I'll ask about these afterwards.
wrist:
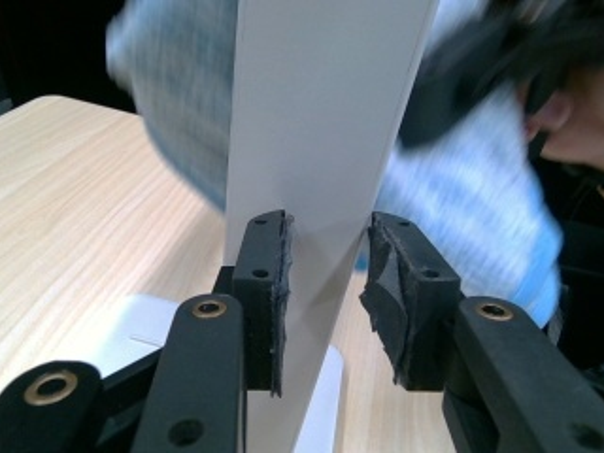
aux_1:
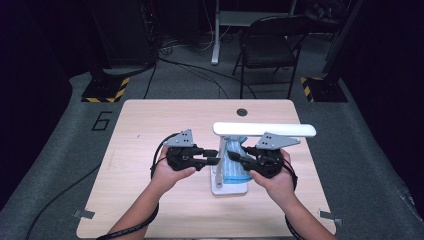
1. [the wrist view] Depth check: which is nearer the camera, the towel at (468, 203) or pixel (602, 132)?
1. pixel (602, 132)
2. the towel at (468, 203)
2. the towel at (468, 203)
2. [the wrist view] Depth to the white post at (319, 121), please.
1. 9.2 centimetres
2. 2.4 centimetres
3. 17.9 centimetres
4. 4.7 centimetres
1. 9.2 centimetres
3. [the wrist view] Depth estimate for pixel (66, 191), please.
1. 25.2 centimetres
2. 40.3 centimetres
2. 40.3 centimetres
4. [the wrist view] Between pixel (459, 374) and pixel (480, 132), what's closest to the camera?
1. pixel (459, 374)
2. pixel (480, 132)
1. pixel (459, 374)
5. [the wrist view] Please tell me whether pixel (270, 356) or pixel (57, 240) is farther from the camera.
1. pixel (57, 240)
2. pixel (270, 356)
1. pixel (57, 240)
